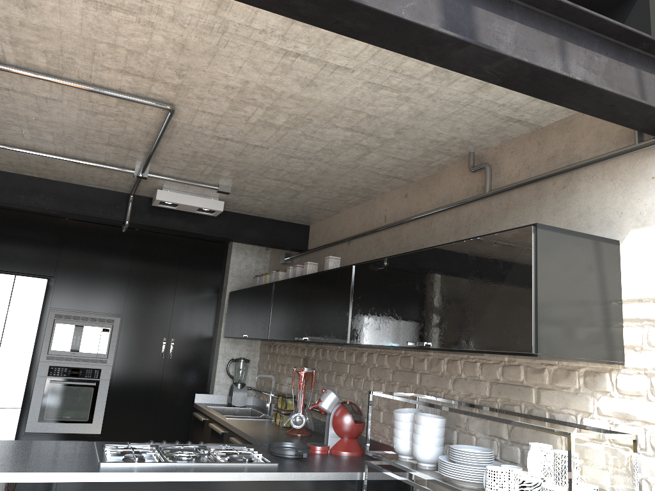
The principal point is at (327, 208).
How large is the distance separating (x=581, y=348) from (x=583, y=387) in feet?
0.97

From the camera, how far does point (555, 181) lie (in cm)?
230

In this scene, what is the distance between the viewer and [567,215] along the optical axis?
221 centimetres

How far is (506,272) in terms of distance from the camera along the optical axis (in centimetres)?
191

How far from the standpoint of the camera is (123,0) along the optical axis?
5.80 feet

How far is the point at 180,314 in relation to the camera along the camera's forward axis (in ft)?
17.4

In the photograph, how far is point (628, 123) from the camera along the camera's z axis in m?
1.80

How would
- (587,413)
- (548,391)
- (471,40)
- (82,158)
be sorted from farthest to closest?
(82,158) → (548,391) → (587,413) → (471,40)

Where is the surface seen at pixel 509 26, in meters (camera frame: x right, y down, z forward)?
(0.51, -0.51, 1.59)

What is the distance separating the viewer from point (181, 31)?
6.27 ft

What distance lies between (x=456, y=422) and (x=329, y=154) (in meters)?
1.44

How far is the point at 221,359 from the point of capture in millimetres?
5230

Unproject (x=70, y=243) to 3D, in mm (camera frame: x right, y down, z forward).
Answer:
(-2282, 313, 5029)

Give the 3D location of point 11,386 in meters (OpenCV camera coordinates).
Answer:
(-2.59, 1.46, 4.63)

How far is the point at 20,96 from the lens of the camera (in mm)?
2587

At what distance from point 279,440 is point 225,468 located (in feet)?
3.07

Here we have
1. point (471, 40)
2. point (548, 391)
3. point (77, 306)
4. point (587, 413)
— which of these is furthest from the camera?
point (77, 306)

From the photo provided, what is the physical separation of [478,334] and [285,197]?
7.08 feet

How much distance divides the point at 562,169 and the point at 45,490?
469cm

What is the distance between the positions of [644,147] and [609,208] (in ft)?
0.82

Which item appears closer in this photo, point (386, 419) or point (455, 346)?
point (455, 346)

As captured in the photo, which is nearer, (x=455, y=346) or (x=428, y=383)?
(x=455, y=346)
